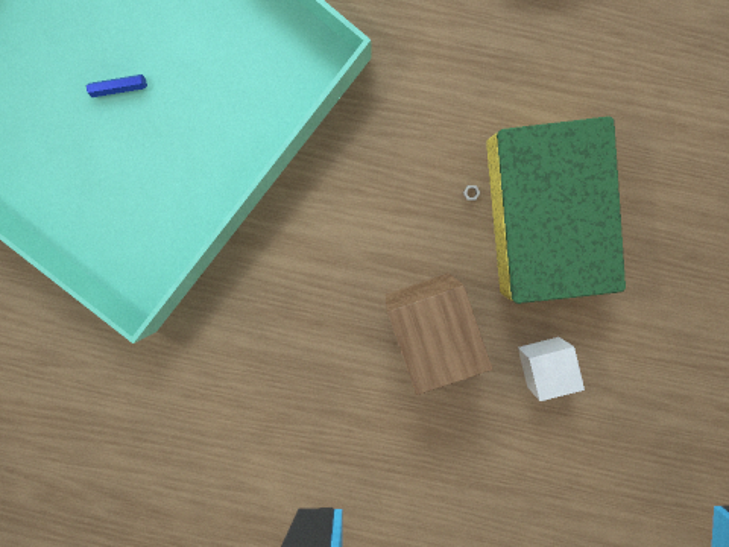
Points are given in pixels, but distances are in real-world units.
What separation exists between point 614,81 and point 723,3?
8.4 centimetres

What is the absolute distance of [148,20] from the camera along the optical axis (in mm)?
358

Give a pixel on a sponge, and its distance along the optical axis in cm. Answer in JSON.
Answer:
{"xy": [556, 210], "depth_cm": 32.8}

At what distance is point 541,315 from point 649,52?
188 mm

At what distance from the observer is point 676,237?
36.6 centimetres

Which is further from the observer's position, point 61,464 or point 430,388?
point 61,464

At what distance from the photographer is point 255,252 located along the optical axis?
14.75 inches

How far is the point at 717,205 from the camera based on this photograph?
0.363 metres

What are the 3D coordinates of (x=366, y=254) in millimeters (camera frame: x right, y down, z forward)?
(2, -13, 373)

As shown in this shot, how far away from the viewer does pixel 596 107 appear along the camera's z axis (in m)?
0.359

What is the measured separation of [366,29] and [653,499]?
38.5cm

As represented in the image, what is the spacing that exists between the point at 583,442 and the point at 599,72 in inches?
10.06

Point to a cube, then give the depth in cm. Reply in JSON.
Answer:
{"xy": [550, 368], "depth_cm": 34.7}

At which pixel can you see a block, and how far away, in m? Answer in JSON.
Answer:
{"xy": [436, 333], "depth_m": 0.305}

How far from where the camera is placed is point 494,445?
1.260 ft

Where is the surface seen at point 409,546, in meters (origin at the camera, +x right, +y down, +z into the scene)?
(0.033, 0.199, 0.393)

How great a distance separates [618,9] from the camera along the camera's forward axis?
0.352 m

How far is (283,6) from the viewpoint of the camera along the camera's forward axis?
0.355 meters

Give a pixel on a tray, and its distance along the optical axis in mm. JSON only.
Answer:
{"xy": [120, 154], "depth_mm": 367}
